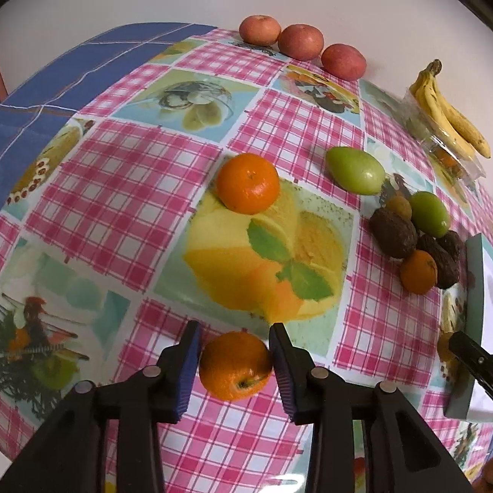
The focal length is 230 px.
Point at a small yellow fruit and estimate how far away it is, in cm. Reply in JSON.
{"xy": [398, 204], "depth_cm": 15.9}
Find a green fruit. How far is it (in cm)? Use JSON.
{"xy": [356, 171], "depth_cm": 14.9}
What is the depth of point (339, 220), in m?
0.164
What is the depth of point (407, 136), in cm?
23.7
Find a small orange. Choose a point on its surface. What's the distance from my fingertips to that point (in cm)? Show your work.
Where the fingertips would meet: pixel (232, 327), depth ≈ 13.1 cm
Small orange: pixel (247, 180), depth ≈ 12.7 cm
Forward = object depth - fingertip depth = 12.7 - 13.1 = -0.4 cm
Right of the fingertips ≈ 0.8 cm
Down from the fingertips ≈ -8.4 cm
Total distance = √(forward² + right² + down²) = √((-0.4)² + 0.8² + (-8.4)²) = 8.4 cm
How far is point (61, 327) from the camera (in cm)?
11.2
